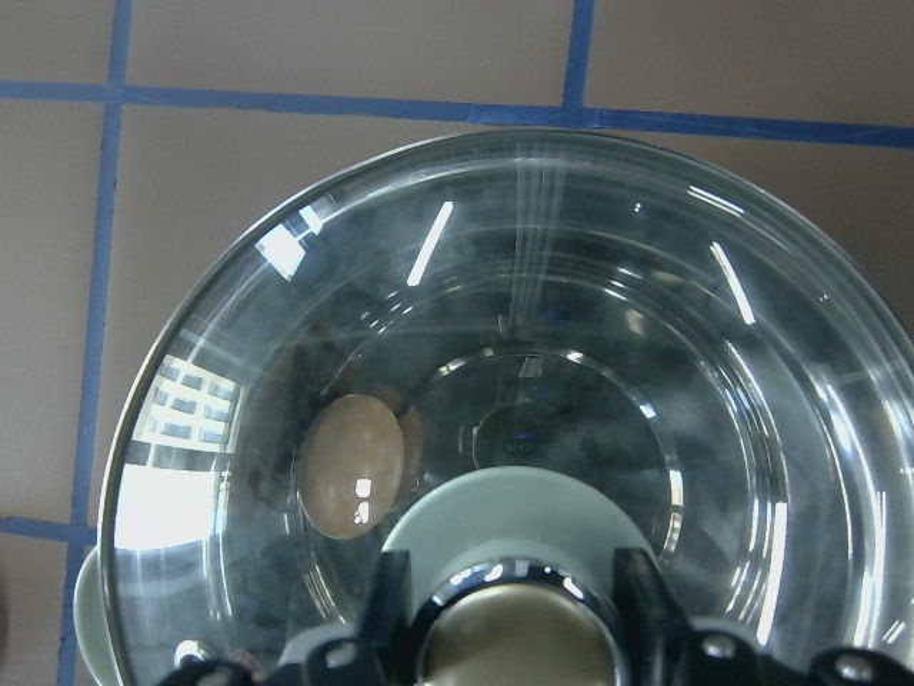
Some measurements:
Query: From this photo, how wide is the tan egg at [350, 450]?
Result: About 4.2cm
